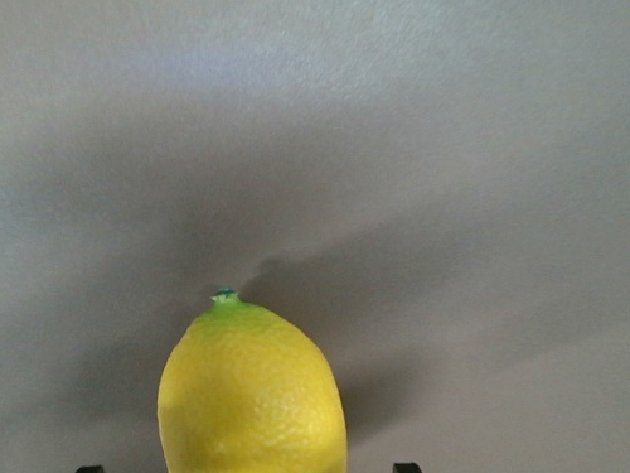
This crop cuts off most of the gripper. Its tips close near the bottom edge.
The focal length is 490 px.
1. The yellow lemon at (252, 424) within 10 millimetres of the fingers' ends?
1: Yes
2: No
2
